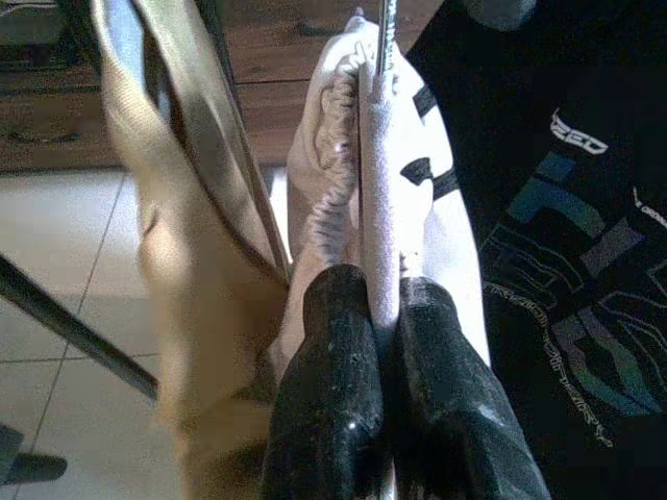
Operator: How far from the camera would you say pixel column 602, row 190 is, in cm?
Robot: 26.6
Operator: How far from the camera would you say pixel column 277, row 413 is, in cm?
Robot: 6.3
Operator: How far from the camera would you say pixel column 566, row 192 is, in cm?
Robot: 28.9
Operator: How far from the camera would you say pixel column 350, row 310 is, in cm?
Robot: 7.1
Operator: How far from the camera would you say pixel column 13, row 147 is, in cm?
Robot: 92.7
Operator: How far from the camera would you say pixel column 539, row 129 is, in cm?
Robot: 28.6
